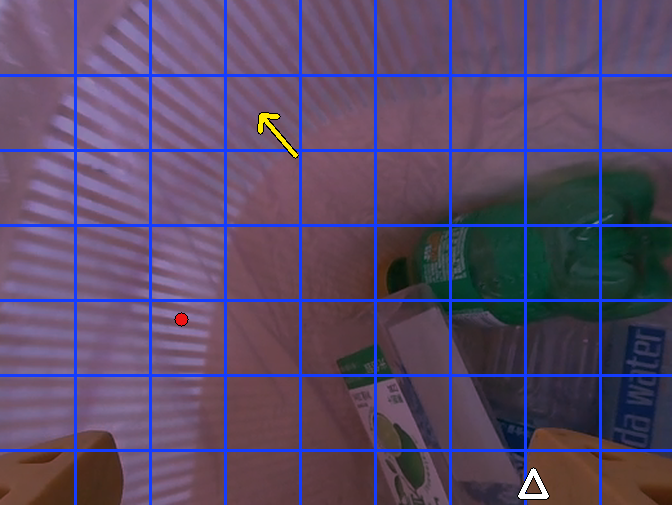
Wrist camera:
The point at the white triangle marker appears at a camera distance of 91mm.
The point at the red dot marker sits 176mm from the camera.
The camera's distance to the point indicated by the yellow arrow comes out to 166mm.
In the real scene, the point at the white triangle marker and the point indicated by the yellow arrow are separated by 129mm, point to point.
